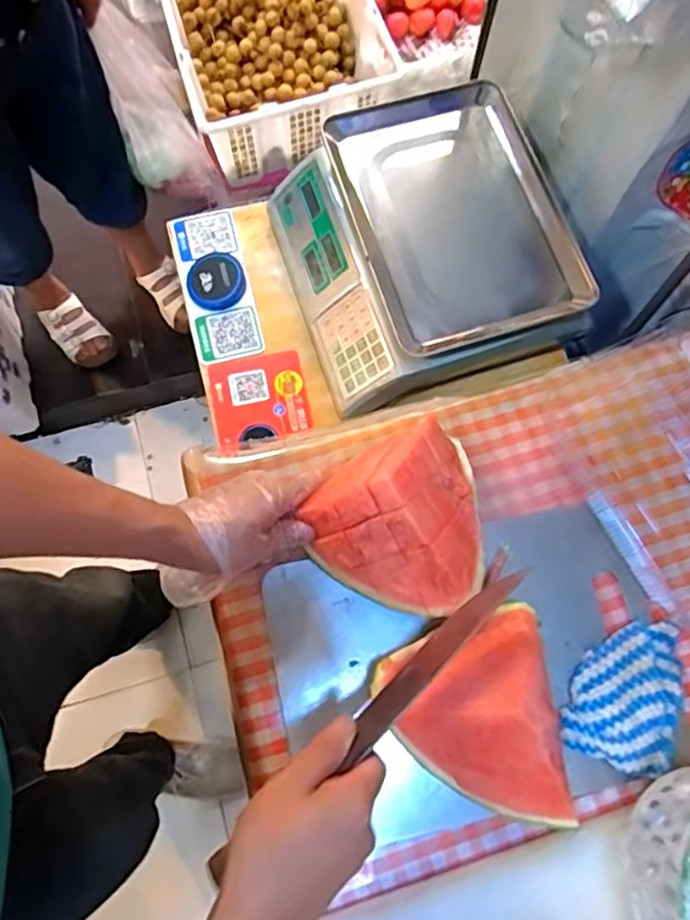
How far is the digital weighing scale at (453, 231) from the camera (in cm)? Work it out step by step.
Endpoints: (384, 103), (477, 371)
Real span: about 35.9 cm
Span in pixels = sqrt((477 - 384)^2 + (371 - 103)^2) = 284 px
Focal length: about 630 px
Distance from the camera = focal length * real span / span in pixels = 630 * 35.9 / 284 = 79.6 cm
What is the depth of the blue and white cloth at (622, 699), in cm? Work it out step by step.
Endpoints: (632, 621), (632, 777)
Real span: about 13.5 cm
Span in pixels = 777 - 621 = 156 px
Distance from the camera = focal length * real span / span in pixels = 630 * 13.5 / 156 = 54.5 cm
